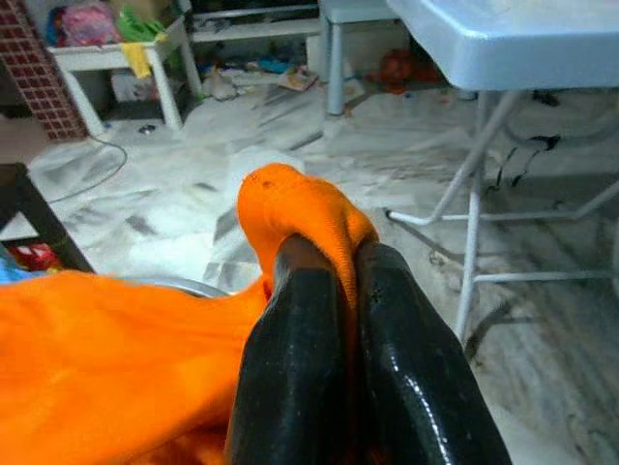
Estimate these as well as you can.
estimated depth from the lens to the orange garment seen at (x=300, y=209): 87 mm
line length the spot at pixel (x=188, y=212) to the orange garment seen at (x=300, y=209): 1339 mm
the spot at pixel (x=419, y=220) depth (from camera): 1132 mm
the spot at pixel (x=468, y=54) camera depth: 340 mm
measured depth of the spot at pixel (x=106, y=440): 107 mm
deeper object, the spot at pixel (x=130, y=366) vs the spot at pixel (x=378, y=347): the spot at pixel (x=130, y=366)
